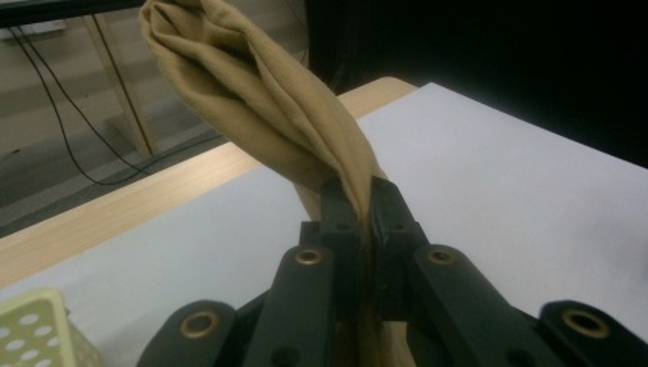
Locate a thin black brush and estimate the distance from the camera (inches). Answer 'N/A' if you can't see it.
N/A

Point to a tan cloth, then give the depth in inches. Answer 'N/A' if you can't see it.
(292,124), 4 inches

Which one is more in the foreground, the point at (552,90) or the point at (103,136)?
The point at (552,90).

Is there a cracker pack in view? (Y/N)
N.

